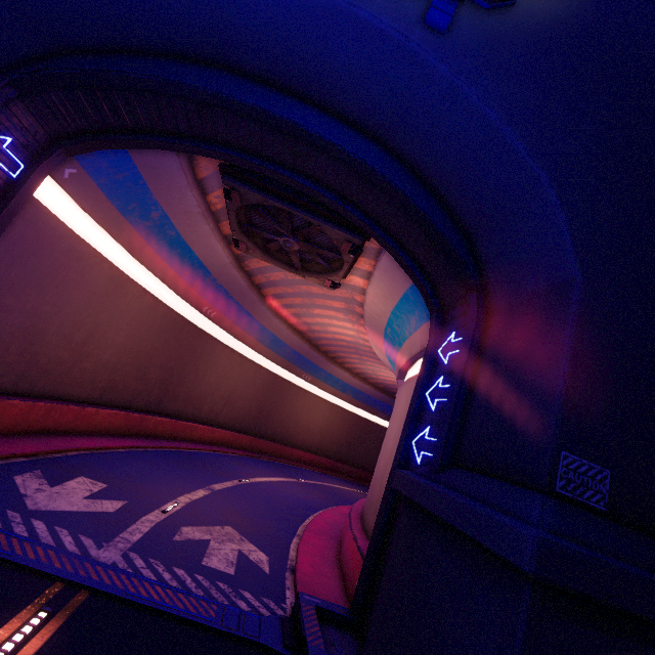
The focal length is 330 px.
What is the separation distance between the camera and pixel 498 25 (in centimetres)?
718

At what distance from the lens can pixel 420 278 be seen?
1073 centimetres

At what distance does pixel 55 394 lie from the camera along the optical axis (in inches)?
563

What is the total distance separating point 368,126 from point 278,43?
2.81 meters

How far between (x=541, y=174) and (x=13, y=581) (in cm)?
1240

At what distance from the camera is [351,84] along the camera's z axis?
26.2ft

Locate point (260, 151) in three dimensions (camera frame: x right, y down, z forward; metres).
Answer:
(-2.14, -5.61, 10.47)

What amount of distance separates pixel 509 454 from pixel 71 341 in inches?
651

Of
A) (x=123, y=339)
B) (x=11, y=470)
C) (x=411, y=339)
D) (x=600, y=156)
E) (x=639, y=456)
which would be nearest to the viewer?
(x=639, y=456)

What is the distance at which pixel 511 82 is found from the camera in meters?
6.83

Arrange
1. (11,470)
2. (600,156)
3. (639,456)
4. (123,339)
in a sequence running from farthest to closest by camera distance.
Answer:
(123,339) → (11,470) → (600,156) → (639,456)

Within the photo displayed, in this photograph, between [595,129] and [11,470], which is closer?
[595,129]

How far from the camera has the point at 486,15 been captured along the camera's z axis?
7180 mm

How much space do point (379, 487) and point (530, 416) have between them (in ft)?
28.5

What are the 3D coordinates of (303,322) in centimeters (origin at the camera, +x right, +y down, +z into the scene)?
(-205, -39, 2797)

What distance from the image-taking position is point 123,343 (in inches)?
675

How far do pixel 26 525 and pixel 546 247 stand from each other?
13.0 meters

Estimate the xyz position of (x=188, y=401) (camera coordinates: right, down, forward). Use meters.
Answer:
(-10.18, 5.45, 24.05)

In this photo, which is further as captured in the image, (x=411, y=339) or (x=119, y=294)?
(x=119, y=294)

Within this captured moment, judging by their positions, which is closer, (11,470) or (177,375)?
(11,470)

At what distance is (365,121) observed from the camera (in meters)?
8.66

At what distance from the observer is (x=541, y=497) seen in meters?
4.82

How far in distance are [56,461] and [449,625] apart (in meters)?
13.4
